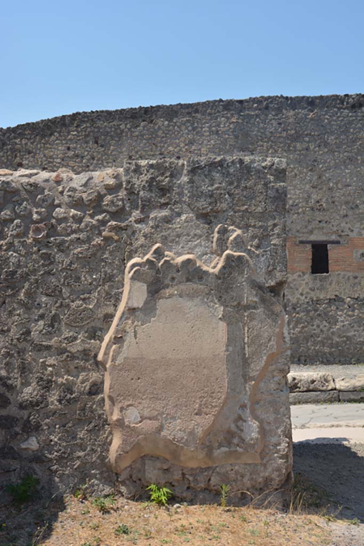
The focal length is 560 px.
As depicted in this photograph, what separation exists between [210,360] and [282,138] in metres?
8.75

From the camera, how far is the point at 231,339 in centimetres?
326

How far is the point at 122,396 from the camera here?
327 centimetres

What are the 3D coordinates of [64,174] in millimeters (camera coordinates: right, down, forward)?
(-747, -627, 3551)

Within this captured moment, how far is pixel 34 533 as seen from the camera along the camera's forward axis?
2957 mm

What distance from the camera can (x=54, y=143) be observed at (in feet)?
38.3

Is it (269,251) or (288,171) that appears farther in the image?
(288,171)

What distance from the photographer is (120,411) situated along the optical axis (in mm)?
3264

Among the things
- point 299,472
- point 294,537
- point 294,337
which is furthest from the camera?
point 294,337

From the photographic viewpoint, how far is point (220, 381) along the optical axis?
10.6 ft

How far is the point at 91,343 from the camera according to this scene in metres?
3.38

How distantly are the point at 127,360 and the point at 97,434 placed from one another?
0.49 metres

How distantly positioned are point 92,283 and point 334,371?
7.98 meters

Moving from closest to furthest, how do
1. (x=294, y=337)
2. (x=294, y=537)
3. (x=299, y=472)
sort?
(x=294, y=537) < (x=299, y=472) < (x=294, y=337)

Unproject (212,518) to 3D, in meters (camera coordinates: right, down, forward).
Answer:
(0.17, 1.37, 3.12)

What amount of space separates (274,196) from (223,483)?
173 cm

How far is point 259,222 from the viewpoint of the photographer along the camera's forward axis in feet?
11.1

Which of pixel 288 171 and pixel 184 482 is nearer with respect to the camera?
pixel 184 482

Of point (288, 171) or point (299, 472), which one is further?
point (288, 171)

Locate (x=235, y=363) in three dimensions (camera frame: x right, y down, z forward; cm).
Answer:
(31, 52, 325)

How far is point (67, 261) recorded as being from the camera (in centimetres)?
343

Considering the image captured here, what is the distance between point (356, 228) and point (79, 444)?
9.04 m

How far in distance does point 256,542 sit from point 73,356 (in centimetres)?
145
